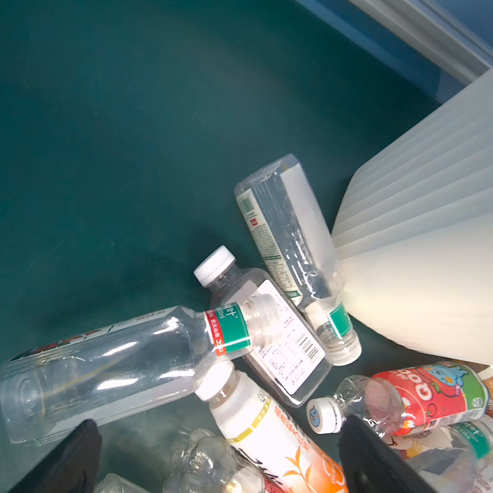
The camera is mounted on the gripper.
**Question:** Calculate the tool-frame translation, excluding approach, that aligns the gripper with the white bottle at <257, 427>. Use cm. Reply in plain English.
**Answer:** Move the gripper 3.5 cm to the right and 12.0 cm down.

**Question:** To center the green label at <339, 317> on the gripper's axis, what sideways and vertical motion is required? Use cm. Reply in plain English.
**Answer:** In the tool frame, pointing the fingers straight at the green label at <339, 317> calls for a shift of 12.7 cm to the right and 7.6 cm down.

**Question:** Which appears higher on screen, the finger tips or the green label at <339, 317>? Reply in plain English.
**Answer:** The green label at <339, 317> is higher in the picture.

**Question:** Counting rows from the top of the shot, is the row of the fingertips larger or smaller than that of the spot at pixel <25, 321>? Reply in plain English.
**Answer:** The row number is larger for the fingertips.

